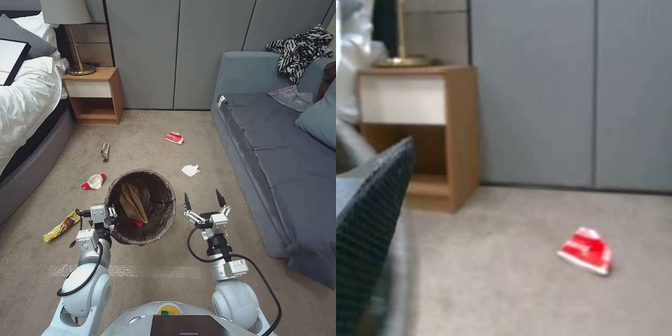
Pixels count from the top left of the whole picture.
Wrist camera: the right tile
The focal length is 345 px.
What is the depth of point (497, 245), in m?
1.150
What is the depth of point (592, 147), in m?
1.557
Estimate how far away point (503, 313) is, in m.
0.838
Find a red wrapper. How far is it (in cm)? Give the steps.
Pixel: (586, 250)
Endpoints: (567, 239), (612, 259)
Span in pixels = √((612 − 567)² + (259 − 239)²) = 49 px
Actual span ≈ 14.6 cm
Depth = focal length × actual span ÷ span in pixels = 345 × 14.6 ÷ 49 = 102.8 cm
